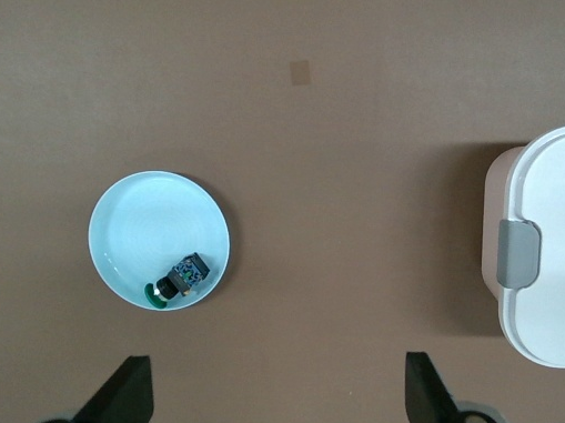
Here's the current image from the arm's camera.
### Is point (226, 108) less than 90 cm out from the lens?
yes

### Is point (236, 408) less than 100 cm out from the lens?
yes

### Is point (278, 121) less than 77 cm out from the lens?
yes

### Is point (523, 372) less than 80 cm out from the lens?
yes

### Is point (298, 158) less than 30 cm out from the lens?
no

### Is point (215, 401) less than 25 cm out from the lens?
no

